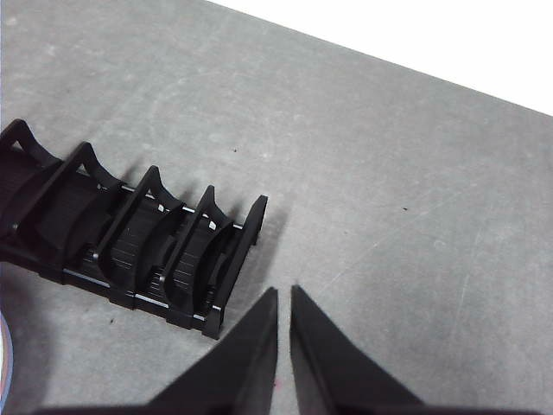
nearer the camera? the rack located at (130, 246) or the spot at (339, 391)
Answer in JSON.
Answer: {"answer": "spot at (339, 391)"}
Relative to the spot at (96, 284), how far back does the spot at (268, 245) sit? Answer in cm. Answer in JSON.
Answer: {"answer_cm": 7.5}
Depth reading at the spot at (295, 296)? Answer in cm. Answer in JSON.
Answer: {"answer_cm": 11.0}
Between the rack located at (130, 246) and the spot at (225, 316), what's the distance? Answer in cm. Answer in JSON.
Answer: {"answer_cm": 11.4}
Looking at this photo, is the spot at (225, 316) farther from the camera than the spot at (516, 266)? Answer in JSON.
Answer: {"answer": false}
please estimate depth for the spot at (425, 222)
Answer in cm. Answer in JSON.
Answer: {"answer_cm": 48.1}
What's the as-the-crow-flies distance from the spot at (425, 222) to the spot at (295, 296)? Answer in cm. Answer in JSON.
Answer: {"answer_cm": 40.9}
